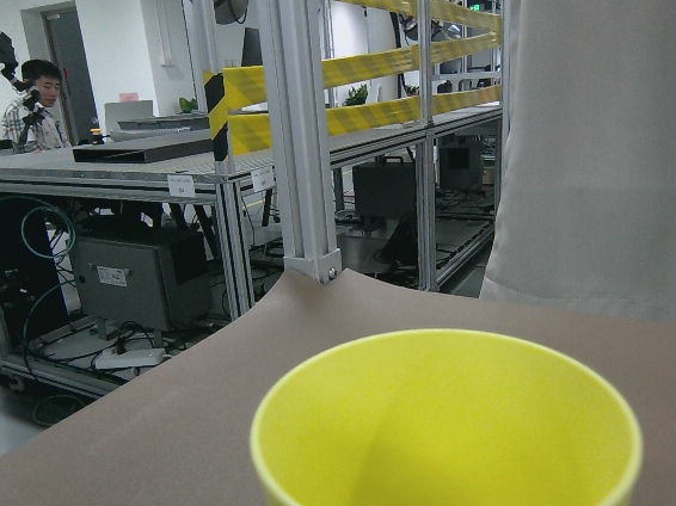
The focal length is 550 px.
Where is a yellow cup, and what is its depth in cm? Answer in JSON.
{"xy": [425, 437], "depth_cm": 16.4}
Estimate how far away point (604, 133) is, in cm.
87.6
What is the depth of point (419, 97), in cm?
219.5
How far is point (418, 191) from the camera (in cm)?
231.7
